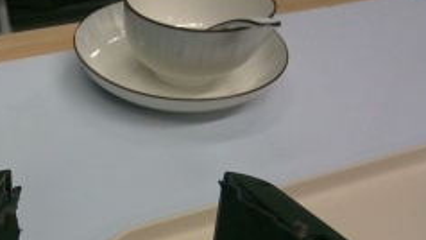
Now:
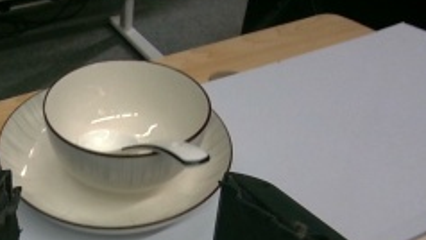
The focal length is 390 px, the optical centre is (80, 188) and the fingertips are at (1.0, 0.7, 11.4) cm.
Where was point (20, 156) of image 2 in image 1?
[92, 53]
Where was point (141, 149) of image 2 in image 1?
[214, 28]
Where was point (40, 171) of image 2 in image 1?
[108, 67]
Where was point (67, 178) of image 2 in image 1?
[137, 71]
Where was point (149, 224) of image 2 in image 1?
[214, 103]
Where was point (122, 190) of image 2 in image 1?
[188, 78]
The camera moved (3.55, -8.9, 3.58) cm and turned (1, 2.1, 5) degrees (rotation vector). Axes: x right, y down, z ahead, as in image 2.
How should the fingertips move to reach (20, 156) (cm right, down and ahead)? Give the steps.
Match in image 1: (92, 53)
Lens distortion: small
With the camera's turn undone = (92, 53) rotated by (-1, -2.1, -5) degrees = (66, 61)
Disparity in y = 61 - 156 = -95 px
Pixels from centre = 61 - 188 = -127 px
Depth = (focal length * move down - pixels from centre * move ahead) / disparity = (390 * (-8.9) - (-127) * 3.58) / (-95) = (-3471 - (-454.66)) / (-95) = -3016.34 / (-95) = 31.8 cm
Right of the camera = (x - centre x) * depth / focal length = (20 - 80) * 31.8 / 390 = -4.9 cm
Down from the camera = (y - centre y) * depth / focal length = (156 - 188) * 31.8 / 390 = -2.6 cm
From the fingertips = (right, down, depth) - fingertips = (-4.9, -2.6, 31.8) - (1.0, 0.7, 11.4) = (-5.9, -3.3, 20.4) cm
Would the fingertips close on that exact spot? no
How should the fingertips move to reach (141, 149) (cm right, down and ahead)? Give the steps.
Match in image 1: (214, 28)
Lens distortion: small
With the camera's turn undone = (214, 28) rotated by (-1, -2.1, -5) degrees = (184, 27)
Disparity in y = 27 - 149 = -122 px
Pixels from centre = 27 - 188 = -161 px
Depth = (focal length * move down - pixels from centre * move ahead) / disparity = (390 * (-8.9) - (-161) * 3.58) / (-122) = (-3471 - (-576.38)) / (-122) = -2894.62 / (-122) = 23.7 cm
Right of the camera = (x - centre x) * depth / focal length = (141 - 80) * 23.7 / 390 = 3.7 cm
Down from the camera = (y - centre y) * depth / focal length = (149 - 188) * 23.7 / 390 = -2.4 cm
From the fingertips = (right, down, depth) - fingertips = (3.7, -2.4, 23.7) - (1.0, 0.7, 11.4) = (2.7, -3.1, 12.3) cm
Would the fingertips close on that exact spot? no
